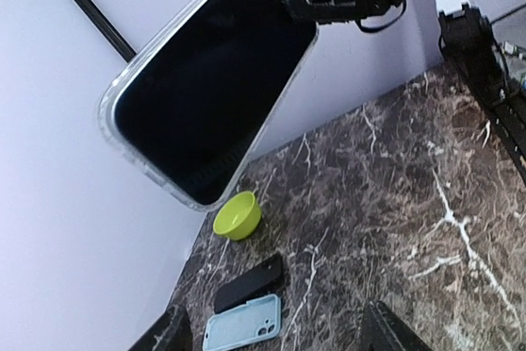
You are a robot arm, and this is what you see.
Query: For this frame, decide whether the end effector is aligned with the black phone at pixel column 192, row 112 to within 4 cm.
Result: nope
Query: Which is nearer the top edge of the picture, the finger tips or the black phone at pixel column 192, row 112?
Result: The black phone at pixel column 192, row 112 is nearer the top of the picture than the finger tips.
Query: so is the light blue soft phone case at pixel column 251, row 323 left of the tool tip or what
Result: yep
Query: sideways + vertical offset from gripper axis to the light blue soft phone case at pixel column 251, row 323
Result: It's 3.2 cm left and 34.4 cm down in the gripper's frame.
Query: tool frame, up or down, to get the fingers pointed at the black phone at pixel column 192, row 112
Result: In the gripper's frame, the vertical direction toward the black phone at pixel column 192, row 112 is up.
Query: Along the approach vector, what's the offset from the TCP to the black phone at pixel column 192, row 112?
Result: 6.8 cm along the approach axis.
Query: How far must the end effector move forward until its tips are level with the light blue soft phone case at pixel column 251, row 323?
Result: Something like 24.2 cm.
